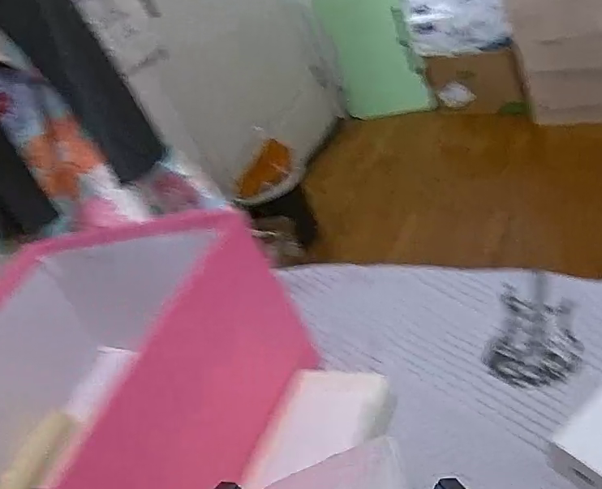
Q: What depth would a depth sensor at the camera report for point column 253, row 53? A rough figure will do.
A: around 2.2 m
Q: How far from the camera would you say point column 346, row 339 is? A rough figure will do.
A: around 0.4 m
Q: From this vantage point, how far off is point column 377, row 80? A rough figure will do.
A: around 2.5 m
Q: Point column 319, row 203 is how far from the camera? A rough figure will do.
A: around 2.1 m
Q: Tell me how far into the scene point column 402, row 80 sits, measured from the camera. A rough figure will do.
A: around 2.4 m
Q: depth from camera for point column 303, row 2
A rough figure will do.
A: around 2.4 m
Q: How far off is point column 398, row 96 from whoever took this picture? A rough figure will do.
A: around 2.5 m
